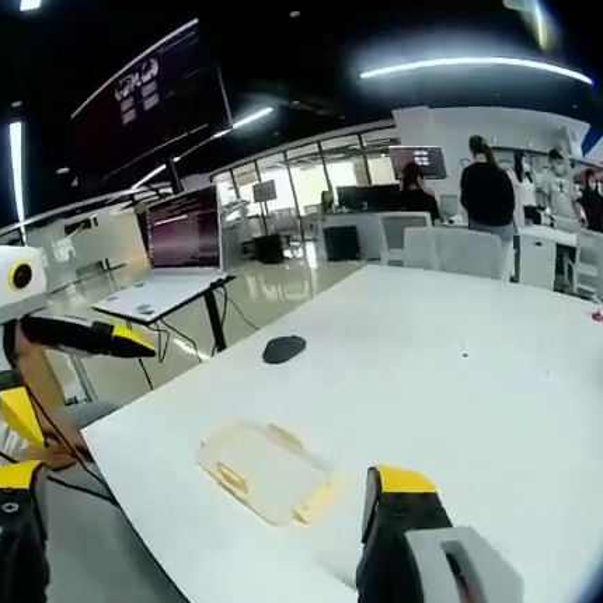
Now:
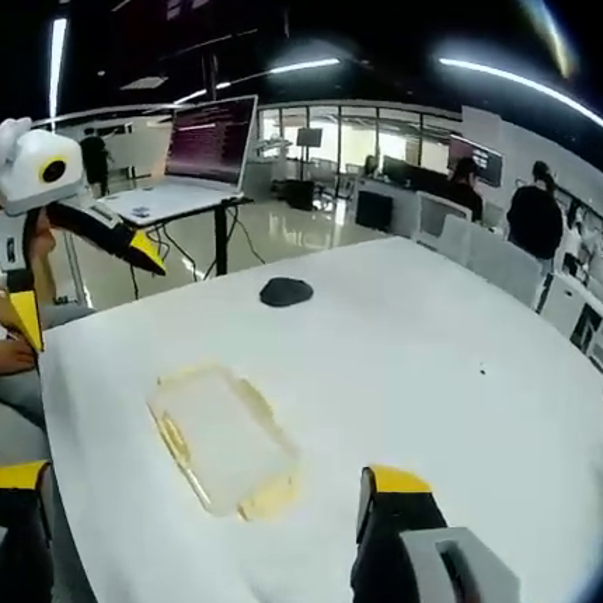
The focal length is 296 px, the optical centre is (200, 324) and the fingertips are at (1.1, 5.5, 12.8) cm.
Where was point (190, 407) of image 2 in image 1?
[235, 455]
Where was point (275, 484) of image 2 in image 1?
[318, 491]
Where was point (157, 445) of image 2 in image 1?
[217, 490]
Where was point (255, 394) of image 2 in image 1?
[284, 433]
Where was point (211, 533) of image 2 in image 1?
[276, 538]
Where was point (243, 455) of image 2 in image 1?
[287, 478]
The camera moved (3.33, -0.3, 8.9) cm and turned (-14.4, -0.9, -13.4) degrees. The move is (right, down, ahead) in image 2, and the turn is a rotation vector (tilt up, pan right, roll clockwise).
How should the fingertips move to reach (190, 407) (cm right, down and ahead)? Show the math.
In image 1: (235, 455)
Lens distortion: too large to triangulate
Estimated depth ≈ 32.9 cm
Right of the camera ≈ -1.2 cm
Down from the camera ≈ 9.5 cm
From the fingertips = (right, down, depth) - fingertips = (-1.2, 9.5, 32.9) - (1.1, 5.5, 12.8) = (-2.3, 4.0, 20.1) cm
Would closing now pinch that exact spot? no
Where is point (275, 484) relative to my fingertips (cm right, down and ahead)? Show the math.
In image 1: (318, 491)
Lens distortion: too large to triangulate
Estimated depth ≈ 24.2 cm
Right of the camera ≈ 7.0 cm
Down from the camera ≈ 15.0 cm
From the fingertips = (right, down, depth) - fingertips = (7.0, 15.0, 24.2) - (1.1, 5.5, 12.8) = (5.9, 9.5, 11.4) cm
Would closing now pinch that exact spot? no
